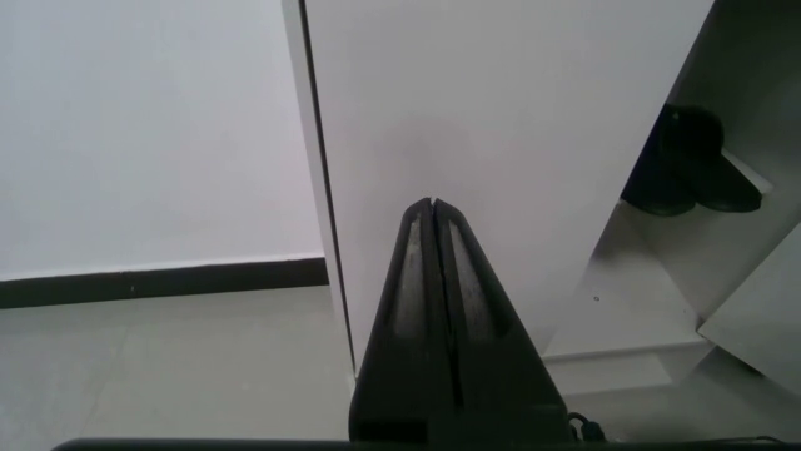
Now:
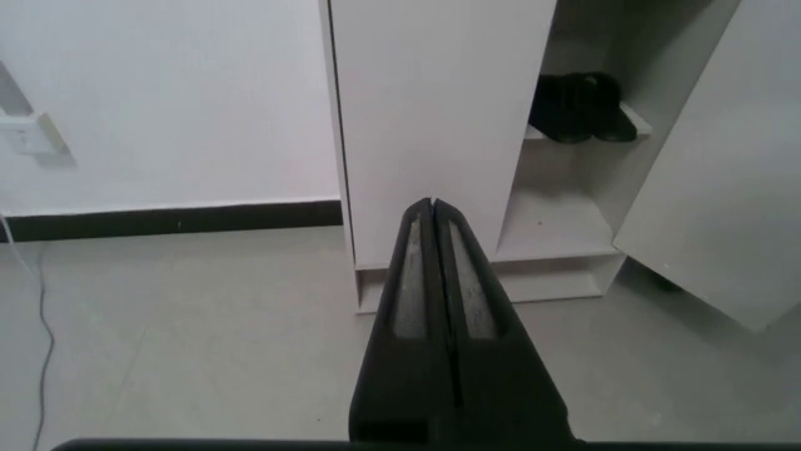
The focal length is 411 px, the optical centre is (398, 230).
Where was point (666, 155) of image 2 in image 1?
out of view
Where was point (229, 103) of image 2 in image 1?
[178, 144]
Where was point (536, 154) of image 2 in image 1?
hidden
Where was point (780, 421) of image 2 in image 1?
out of view
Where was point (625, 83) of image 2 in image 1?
[723, 116]
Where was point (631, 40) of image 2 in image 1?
[737, 57]
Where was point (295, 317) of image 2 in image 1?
[273, 423]
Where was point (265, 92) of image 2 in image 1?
[226, 129]
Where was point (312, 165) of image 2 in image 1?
[294, 218]
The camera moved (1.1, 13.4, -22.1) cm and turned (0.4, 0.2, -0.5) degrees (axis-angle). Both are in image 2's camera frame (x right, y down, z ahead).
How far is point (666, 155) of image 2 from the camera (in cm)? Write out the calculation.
Match in image 1: out of view, so can't triangulate
Depth: about 67.2 cm
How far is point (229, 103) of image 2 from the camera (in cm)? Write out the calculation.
Match in image 1: (178, 144)
Lens distortion: small
Without the rotation = (178, 144) rotated by (-0.4, -0.2, 0.5) degrees = (177, 145)
Disparity in x = 177 - 229 = -52 px
Pixels from centre = 177 - 398 = -221 px
Depth = (focal length * move right - pixels from centre * move ahead) / disparity = (411 * 1.1 - (-221) * (-22.1)) / (-52) = (452.1 - 4884.1) / (-52) = -4432 / (-52) = 85.2 cm
